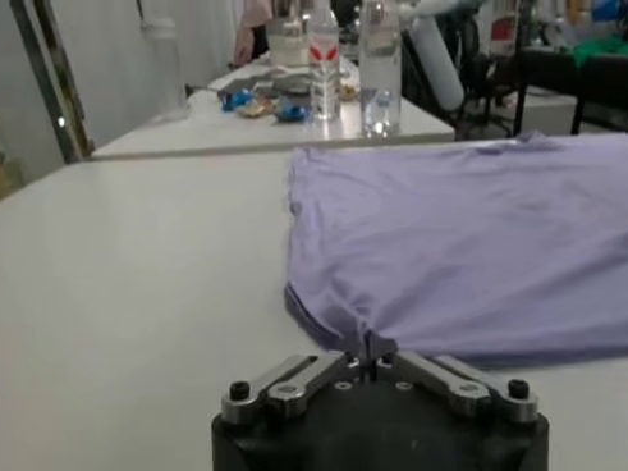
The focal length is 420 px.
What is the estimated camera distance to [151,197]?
1.588 ft

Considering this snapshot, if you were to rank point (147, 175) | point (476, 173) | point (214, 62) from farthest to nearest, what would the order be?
1. point (214, 62)
2. point (147, 175)
3. point (476, 173)

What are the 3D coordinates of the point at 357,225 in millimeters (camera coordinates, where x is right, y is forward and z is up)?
(39, 374, 8)

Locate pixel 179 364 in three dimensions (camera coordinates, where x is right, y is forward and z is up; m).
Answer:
(-0.074, 0.238, -0.072)

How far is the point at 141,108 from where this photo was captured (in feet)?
8.894

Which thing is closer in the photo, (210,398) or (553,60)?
(210,398)

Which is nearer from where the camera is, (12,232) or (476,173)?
(12,232)

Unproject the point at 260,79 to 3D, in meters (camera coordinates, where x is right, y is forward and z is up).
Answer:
(-0.185, 1.495, 0.542)

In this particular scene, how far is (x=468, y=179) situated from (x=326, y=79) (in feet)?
1.428

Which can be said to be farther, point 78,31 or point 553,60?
point 553,60

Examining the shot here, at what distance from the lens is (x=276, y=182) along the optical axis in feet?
1.656

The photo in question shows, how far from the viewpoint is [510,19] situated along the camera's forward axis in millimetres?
4820

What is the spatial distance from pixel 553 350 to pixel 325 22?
73.2 centimetres

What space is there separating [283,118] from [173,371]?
68.1 centimetres

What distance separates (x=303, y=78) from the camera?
57.47 inches

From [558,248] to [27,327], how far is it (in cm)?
37.6

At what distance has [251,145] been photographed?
67.6cm

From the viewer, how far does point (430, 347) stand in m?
0.252

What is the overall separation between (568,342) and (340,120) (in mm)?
657

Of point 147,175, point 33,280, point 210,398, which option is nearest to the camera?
point 210,398

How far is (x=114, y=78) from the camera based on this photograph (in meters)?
2.386

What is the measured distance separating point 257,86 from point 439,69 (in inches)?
51.40

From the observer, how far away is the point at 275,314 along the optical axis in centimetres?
27.3
